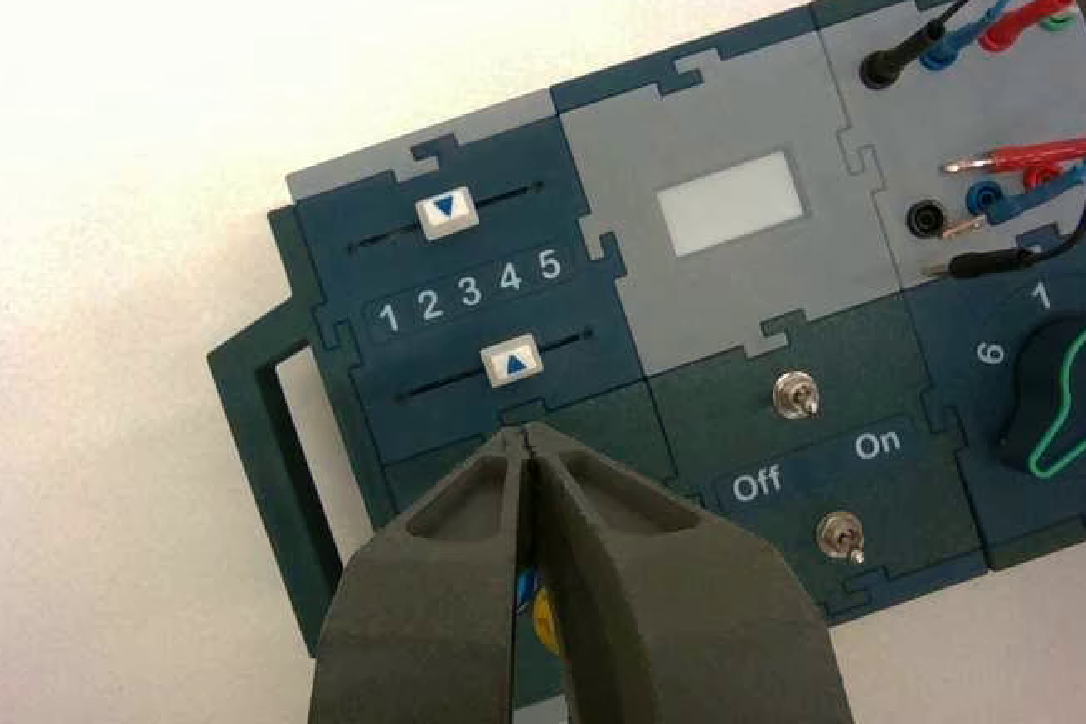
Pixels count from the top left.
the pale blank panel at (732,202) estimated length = 49 millimetres
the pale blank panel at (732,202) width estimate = 26 millimetres
